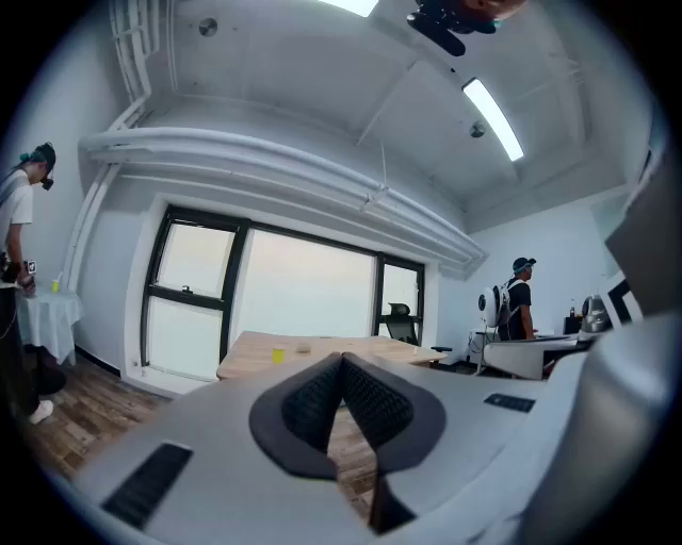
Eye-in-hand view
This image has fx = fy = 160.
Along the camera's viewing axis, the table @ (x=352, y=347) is 1.10 meters out.
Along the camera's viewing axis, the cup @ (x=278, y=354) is 0.69 meters out.
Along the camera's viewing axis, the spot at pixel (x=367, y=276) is 2.06 meters out.
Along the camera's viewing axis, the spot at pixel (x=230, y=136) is 0.76 meters out.
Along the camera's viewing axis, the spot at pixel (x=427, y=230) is 1.79 meters out.
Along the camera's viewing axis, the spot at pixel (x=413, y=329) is 1.79 meters out.
